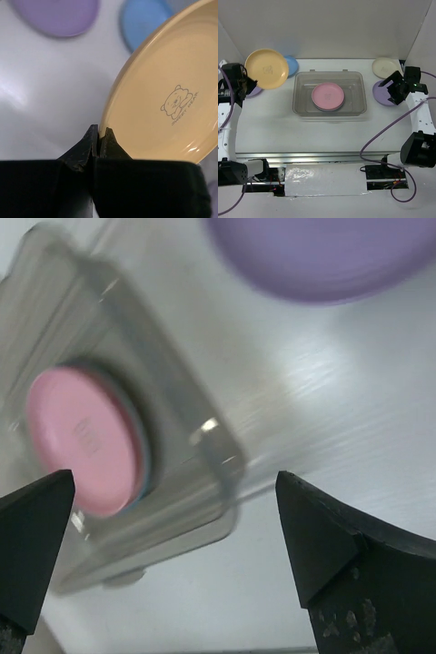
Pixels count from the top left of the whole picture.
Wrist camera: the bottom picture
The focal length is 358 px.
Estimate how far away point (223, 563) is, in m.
0.43
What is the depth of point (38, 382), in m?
0.46
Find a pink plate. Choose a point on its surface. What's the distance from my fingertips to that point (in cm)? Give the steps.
Where the fingertips would meet: pixel (172, 479), depth ≈ 14.9 cm
Pink plate: pixel (82, 441), depth ≈ 47.8 cm
Forward = object depth − fingertip depth = 47.8 − 14.9 = 32.9 cm
Right of the fingertips ≈ -13.3 cm
Down from the fingertips ≈ -0.9 cm
Total distance = √(forward² + right² + down²) = √(32.9² + (-13.3)² + (-0.9)²) = 35.5 cm
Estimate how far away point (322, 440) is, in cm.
30.6
